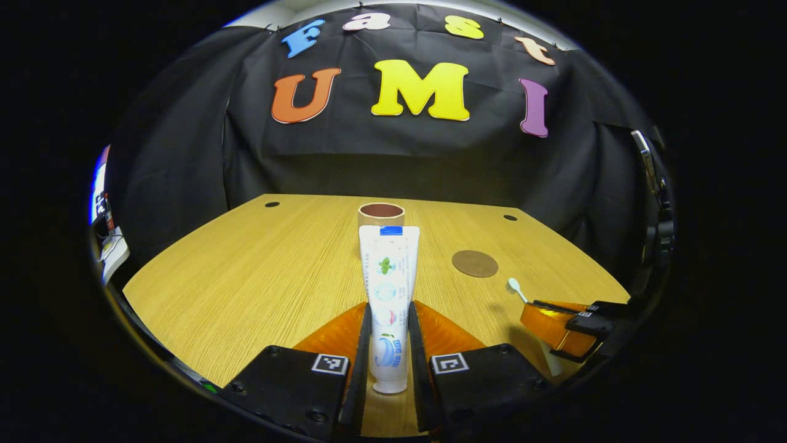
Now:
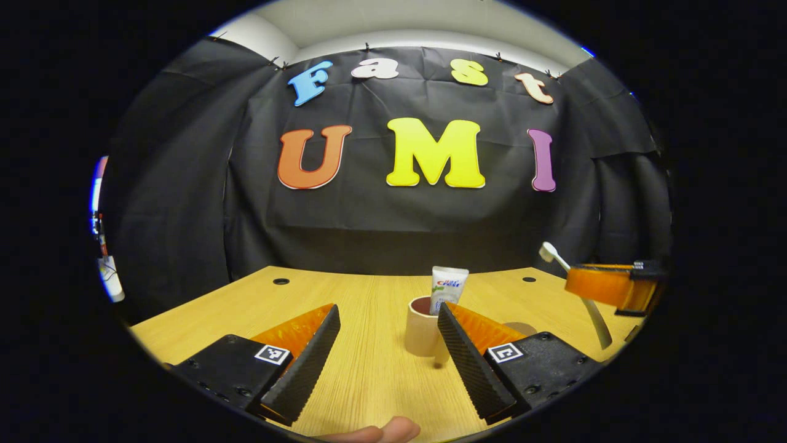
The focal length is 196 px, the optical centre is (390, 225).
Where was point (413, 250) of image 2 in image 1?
[395, 172]
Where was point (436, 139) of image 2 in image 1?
[422, 77]
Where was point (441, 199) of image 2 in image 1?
[423, 128]
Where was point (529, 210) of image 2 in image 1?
[515, 150]
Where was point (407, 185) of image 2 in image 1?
[391, 114]
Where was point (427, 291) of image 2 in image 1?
[402, 210]
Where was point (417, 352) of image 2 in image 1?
hidden
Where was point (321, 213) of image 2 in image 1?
[311, 142]
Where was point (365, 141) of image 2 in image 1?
[353, 79]
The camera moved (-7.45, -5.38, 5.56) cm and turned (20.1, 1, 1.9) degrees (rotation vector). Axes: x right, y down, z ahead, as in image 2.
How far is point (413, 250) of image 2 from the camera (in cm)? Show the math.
Match in image 1: (395, 172)
Lens distortion: too large to triangulate
Depth by eye ≈ 62.9 cm
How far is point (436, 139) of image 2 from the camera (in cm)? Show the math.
Match in image 1: (422, 77)
Lens distortion: too large to triangulate
Depth by eye ≈ 62.5 cm
